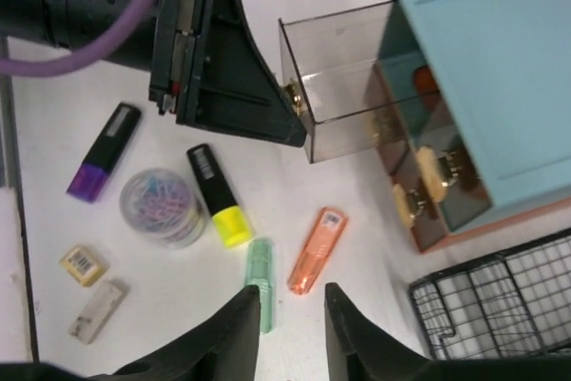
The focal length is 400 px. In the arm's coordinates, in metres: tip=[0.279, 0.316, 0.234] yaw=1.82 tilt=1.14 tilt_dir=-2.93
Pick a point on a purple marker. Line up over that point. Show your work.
Purple marker: pixel (101, 160)
Going straight down, the gripper lands at: (286, 326)
Error right in the image: about -0.174 m
Error up in the image: about 0.153 m
Image right, in the arm's axes = (cos(yaw), sin(yaw)) = (cos(1.82), sin(1.82)) = (-0.247, 0.969)
Image up, in the arm's axes = (-sin(yaw), cos(yaw)) = (-0.969, -0.247)
Move = error right * image right + error up * image up = -0.174 * (-0.247, 0.969) + 0.153 * (-0.969, -0.247) = (-0.105, -0.206) m
New position = tip + move = (0.279, 0.316) + (-0.105, -0.206) = (0.174, 0.110) m
Length of the move = sqrt((-0.105)^2 + (-0.206)^2) = 0.231 m
Lined up to begin with (within 0.02 m)? 0.231 >= 0.02, so no
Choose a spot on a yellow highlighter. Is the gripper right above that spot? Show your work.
Yellow highlighter: pixel (229, 219)
Going straight down, the gripper lands at: (286, 326)
Error right in the image: about -0.052 m
Error up in the image: about 0.094 m
Image right, in the arm's axes = (cos(yaw), sin(yaw)) = (cos(1.82), sin(1.82)) = (-0.247, 0.969)
Image up, in the arm's axes = (-sin(yaw), cos(yaw)) = (-0.969, -0.247)
Move = error right * image right + error up * image up = -0.052 * (-0.247, 0.969) + 0.094 * (-0.969, -0.247) = (-0.078, -0.074) m
New position = tip + move = (0.279, 0.316) + (-0.078, -0.074) = (0.201, 0.242) m
Length of the move = sqrt((-0.078)^2 + (-0.074)^2) = 0.108 m
Lined up (within 0.02 m)? 0.108 >= 0.02, so no
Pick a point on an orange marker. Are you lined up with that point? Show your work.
Orange marker: pixel (331, 221)
Going straight down, the gripper lands at: (286, 326)
Error right in the image: about 0.040 m
Error up in the image: about 0.092 m
Image right, in the arm's axes = (cos(yaw), sin(yaw)) = (cos(1.82), sin(1.82)) = (-0.247, 0.969)
Image up, in the arm's axes = (-sin(yaw), cos(yaw)) = (-0.969, -0.247)
Move = error right * image right + error up * image up = 0.040 * (-0.247, 0.969) + 0.092 * (-0.969, -0.247) = (-0.099, 0.016) m
New position = tip + move = (0.279, 0.316) + (-0.099, 0.016) = (0.180, 0.332) m
Length of the move = sqrt((-0.099)^2 + 0.016^2) = 0.100 m
Lined up (within 0.02 m)? 0.100 >= 0.02, so no
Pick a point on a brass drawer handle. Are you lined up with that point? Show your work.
Brass drawer handle: pixel (411, 204)
Going straight down, the gripper lands at: (286, 326)
Error right in the image: about 0.104 m
Error up in the image: about 0.095 m
Image right, in the arm's axes = (cos(yaw), sin(yaw)) = (cos(1.82), sin(1.82)) = (-0.247, 0.969)
Image up, in the arm's axes = (-sin(yaw), cos(yaw)) = (-0.969, -0.247)
Move = error right * image right + error up * image up = 0.104 * (-0.247, 0.969) + 0.095 * (-0.969, -0.247) = (-0.118, 0.077) m
New position = tip + move = (0.279, 0.316) + (-0.118, 0.077) = (0.161, 0.393) m
Length of the move = sqrt((-0.118)^2 + 0.077^2) = 0.141 m
Lined up (within 0.02 m)? 0.141 >= 0.02, so no
